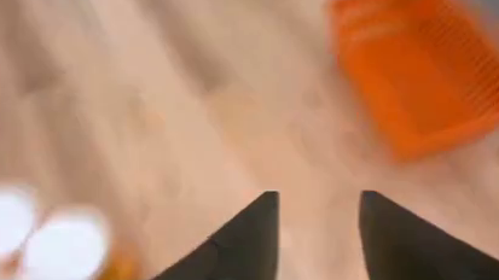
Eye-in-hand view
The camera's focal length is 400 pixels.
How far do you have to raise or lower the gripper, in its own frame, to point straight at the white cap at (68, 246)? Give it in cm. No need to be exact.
Move the gripper 7 cm down.
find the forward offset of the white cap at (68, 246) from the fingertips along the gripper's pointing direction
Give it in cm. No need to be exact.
8 cm from the fingertips.
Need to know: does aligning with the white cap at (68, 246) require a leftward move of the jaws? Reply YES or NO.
YES.
